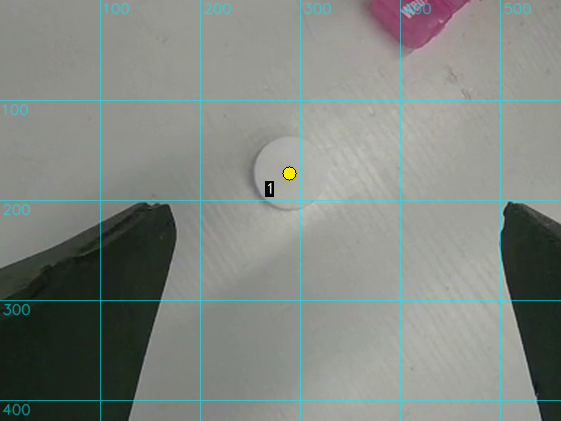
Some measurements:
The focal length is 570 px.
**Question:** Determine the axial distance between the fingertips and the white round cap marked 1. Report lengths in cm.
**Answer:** 10.3

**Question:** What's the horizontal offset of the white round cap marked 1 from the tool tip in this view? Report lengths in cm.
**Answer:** 2.5 left

